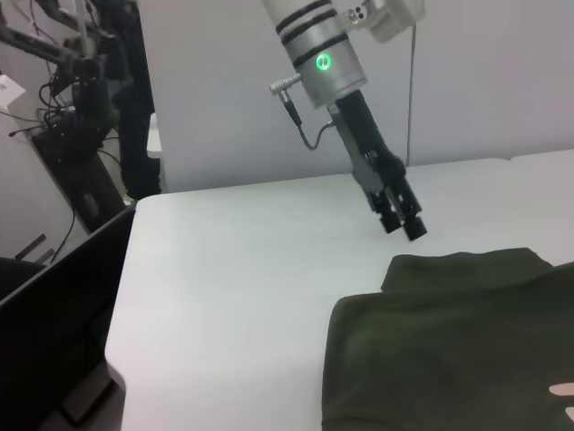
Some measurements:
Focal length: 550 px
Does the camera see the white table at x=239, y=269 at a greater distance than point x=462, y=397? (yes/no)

yes

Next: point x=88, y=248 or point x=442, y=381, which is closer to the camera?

point x=442, y=381

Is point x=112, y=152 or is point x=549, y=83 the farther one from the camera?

point x=112, y=152

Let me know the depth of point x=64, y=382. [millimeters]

roughly 722 millimetres

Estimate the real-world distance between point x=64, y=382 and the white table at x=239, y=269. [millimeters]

roughly 293 millimetres

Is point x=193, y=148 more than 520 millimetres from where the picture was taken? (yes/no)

yes

